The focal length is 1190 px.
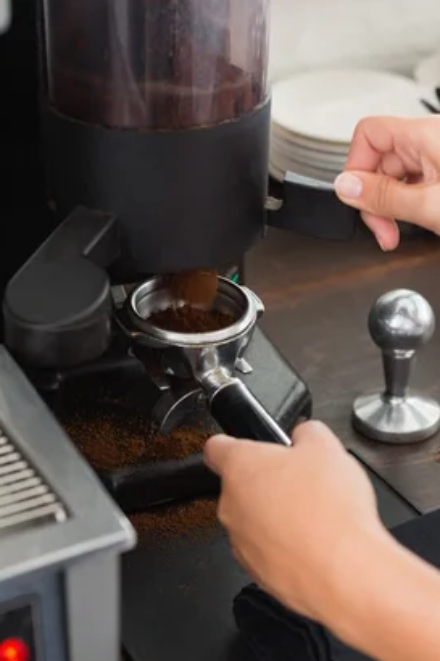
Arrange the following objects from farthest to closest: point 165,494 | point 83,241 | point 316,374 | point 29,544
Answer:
point 316,374 > point 165,494 > point 83,241 > point 29,544

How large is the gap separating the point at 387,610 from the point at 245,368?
11.3 inches

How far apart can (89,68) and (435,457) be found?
1.25 ft

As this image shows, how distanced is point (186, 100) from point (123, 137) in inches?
1.8

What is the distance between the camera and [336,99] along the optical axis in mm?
1290

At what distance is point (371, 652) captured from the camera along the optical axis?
62 centimetres

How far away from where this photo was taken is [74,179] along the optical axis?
72 cm

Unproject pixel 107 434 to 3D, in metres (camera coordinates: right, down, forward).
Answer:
(-0.08, 0.07, 0.80)

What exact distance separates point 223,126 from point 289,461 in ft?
0.66

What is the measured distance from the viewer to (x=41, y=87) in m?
0.77

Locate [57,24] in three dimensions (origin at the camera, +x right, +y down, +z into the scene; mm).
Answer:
(-101, -190, 743)

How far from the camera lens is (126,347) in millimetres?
803

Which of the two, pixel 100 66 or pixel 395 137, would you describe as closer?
pixel 100 66

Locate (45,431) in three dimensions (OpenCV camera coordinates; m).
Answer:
(-0.09, 0.05, 0.61)

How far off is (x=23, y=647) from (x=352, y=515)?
19cm

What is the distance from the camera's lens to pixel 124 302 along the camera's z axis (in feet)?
2.62

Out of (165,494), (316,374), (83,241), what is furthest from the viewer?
(316,374)

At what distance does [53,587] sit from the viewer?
0.55 m

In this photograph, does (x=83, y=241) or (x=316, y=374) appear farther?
(x=316, y=374)

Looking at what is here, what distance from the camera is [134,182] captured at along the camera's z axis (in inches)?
27.5

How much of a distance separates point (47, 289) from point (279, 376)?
275mm

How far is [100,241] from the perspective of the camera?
26.8 inches
